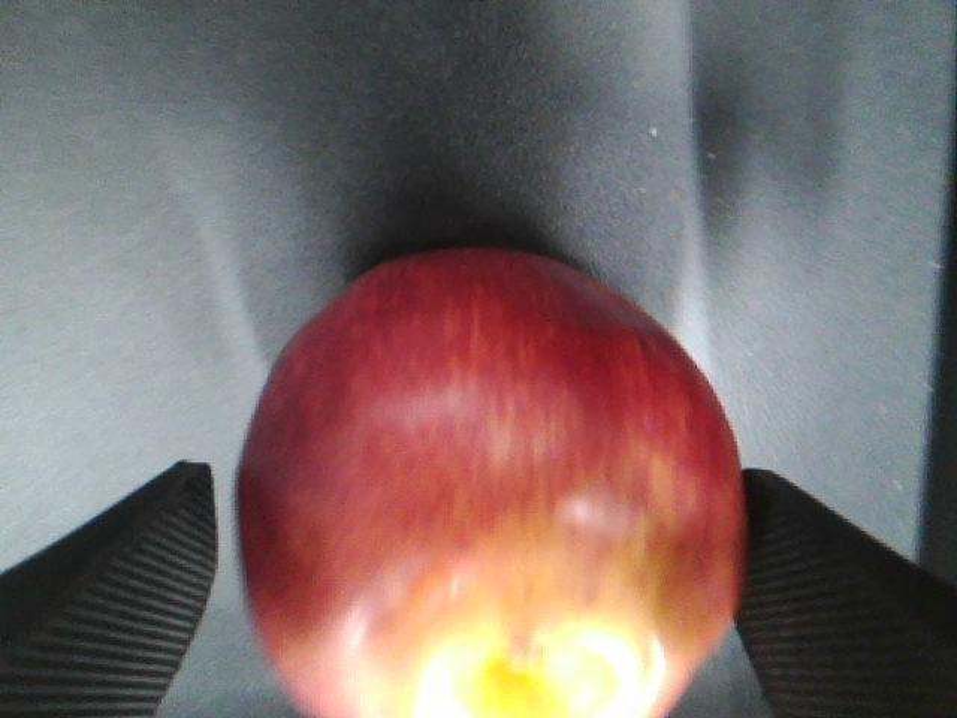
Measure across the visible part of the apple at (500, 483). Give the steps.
True span: about 7.2 cm
Opposite edges: (238, 483), (740, 483)
Span in the image = 740 - 238 = 502 px
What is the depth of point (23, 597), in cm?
7.7
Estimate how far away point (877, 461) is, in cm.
17.0
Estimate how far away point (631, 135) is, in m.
0.14
